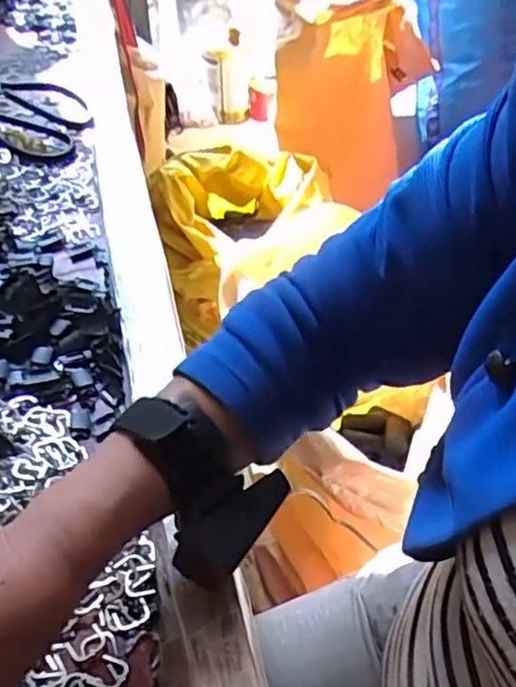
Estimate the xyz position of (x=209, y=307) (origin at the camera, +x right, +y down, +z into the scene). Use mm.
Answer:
(-95, -59, 1346)

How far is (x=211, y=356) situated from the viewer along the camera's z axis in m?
0.333

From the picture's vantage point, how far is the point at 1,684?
10.15 inches

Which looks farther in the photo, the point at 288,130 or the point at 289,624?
the point at 288,130

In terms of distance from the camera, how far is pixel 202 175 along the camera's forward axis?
1492 mm

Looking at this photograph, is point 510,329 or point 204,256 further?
point 204,256

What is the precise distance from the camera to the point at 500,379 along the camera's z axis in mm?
225

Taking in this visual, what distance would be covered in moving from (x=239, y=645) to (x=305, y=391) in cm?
13.5

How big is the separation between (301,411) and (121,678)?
165 mm

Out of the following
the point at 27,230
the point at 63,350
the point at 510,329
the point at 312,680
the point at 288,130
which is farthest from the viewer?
the point at 288,130

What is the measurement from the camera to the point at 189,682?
0.291 metres

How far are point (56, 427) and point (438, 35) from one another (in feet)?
5.678

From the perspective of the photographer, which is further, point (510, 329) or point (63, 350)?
point (63, 350)

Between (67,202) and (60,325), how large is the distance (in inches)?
8.05

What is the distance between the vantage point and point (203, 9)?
2.239 metres

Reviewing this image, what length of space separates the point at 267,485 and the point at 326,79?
4.588 feet

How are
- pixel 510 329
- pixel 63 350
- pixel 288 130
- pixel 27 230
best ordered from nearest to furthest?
1. pixel 510 329
2. pixel 63 350
3. pixel 27 230
4. pixel 288 130

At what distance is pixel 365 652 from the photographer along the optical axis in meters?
0.397

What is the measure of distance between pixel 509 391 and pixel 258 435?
147 millimetres

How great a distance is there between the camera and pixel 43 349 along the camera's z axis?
1.610 feet

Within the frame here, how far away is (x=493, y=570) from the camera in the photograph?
7.75 inches

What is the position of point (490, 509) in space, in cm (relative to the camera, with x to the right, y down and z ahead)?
(7.5, 5.4, 19.9)

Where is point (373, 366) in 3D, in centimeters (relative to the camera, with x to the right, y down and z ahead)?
(6.1, 1.5, 34.0)
